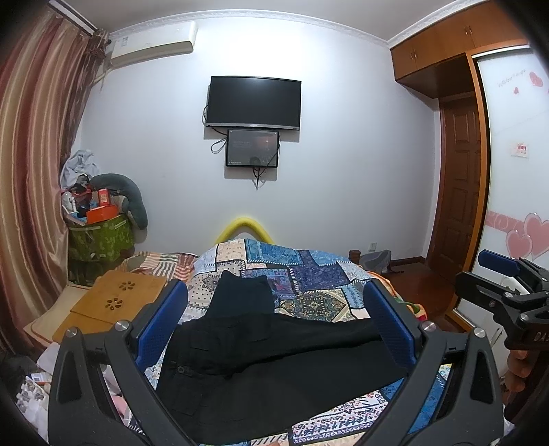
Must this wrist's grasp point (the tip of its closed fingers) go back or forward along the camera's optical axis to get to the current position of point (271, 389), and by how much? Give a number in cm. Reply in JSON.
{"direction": "forward", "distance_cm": 15.3}

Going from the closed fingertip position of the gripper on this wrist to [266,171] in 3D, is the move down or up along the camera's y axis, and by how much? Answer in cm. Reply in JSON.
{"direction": "up", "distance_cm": 42.5}

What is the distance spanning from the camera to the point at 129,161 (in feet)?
4.58

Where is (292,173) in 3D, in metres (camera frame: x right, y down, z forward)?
(0.136, -0.385, 1.650)

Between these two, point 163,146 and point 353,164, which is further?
point 353,164

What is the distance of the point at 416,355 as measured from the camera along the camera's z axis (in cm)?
5.5

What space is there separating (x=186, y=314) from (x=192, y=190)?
1.18m

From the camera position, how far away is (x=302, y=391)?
10.63 inches

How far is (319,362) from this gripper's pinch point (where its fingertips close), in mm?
339

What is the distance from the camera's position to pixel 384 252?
1.75 metres

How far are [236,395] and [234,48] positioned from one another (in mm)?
2041

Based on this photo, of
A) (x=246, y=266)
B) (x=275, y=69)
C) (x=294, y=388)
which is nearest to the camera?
(x=294, y=388)

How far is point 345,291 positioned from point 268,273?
30.8cm

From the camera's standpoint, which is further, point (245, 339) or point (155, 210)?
point (155, 210)

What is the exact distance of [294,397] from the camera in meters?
0.26

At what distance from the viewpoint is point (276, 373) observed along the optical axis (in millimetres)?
325

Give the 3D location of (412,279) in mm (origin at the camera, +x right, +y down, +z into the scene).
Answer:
(1378, 581, 1725)

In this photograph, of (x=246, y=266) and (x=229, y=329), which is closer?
(x=229, y=329)

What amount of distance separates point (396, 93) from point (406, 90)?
0.19 meters

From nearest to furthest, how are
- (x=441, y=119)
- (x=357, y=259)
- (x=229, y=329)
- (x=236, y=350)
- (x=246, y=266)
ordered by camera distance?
1. (x=236, y=350)
2. (x=229, y=329)
3. (x=246, y=266)
4. (x=357, y=259)
5. (x=441, y=119)

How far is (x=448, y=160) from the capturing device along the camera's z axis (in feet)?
5.42

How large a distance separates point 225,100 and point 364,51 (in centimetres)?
146.9

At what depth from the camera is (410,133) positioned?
1713 mm

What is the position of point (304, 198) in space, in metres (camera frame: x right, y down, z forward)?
(0.242, -0.193, 1.719)

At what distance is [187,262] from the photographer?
1027 millimetres

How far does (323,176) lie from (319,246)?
0.63 metres

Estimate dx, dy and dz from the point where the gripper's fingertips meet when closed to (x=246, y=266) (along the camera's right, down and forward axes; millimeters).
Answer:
(-117, 148, 708)
